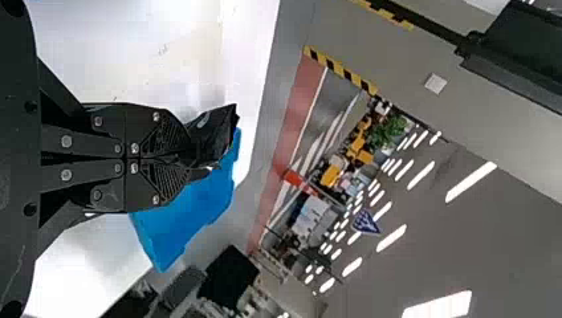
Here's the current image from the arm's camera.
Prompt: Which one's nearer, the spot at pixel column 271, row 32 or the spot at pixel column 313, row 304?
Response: the spot at pixel column 271, row 32

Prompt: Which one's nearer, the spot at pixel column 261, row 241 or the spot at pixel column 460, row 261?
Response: the spot at pixel column 460, row 261

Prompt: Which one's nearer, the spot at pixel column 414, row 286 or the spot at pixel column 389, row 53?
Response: the spot at pixel column 389, row 53

